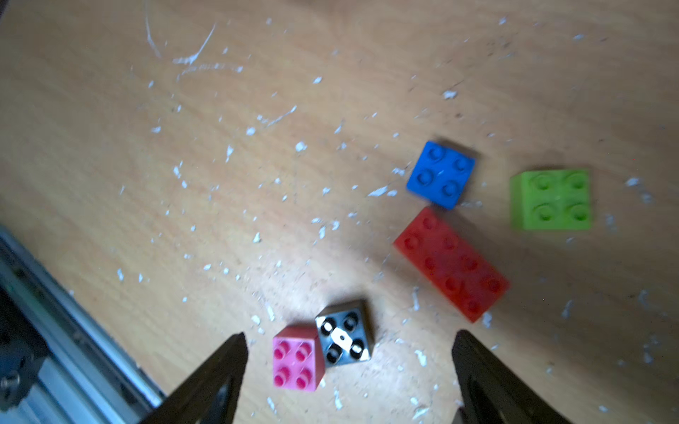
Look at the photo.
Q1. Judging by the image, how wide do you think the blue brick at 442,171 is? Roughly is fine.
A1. 3 cm.

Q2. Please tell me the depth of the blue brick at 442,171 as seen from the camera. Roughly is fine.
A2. 15 cm.

